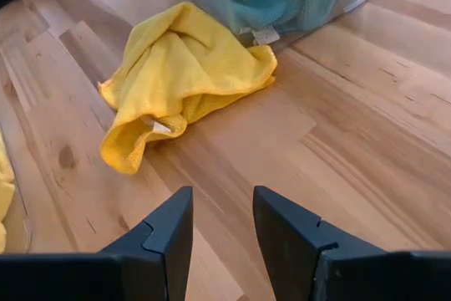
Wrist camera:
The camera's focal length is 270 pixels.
Q1. How far must the arm move sideways so the gripper is aligned with the yellow towel seen at (190, 70)?
A1. Left 2.0 centimeters.

Q2. Advance the TCP 30 centimeters along its approach direction: would it remain short of the yellow towel seen at (190, 70)?
A2. No.

